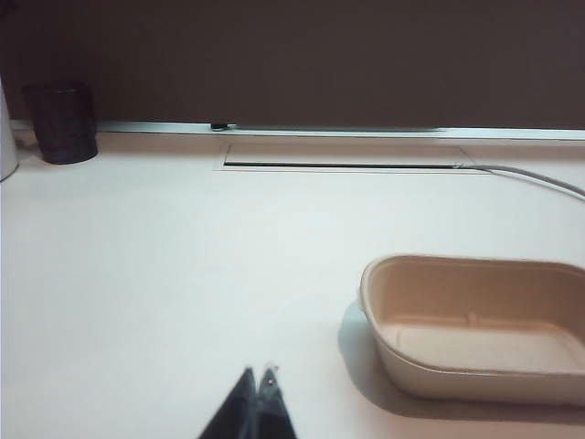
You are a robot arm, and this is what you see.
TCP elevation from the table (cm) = 15.2
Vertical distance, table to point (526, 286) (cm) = 3.2
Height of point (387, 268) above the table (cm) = 4.5
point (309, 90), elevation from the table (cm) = 8.1
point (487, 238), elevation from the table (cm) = 0.0
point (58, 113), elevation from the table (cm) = 6.8
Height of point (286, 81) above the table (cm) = 9.4
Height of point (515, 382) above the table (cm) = 3.3
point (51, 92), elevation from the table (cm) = 9.5
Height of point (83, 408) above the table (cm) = 0.0
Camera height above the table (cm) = 23.2
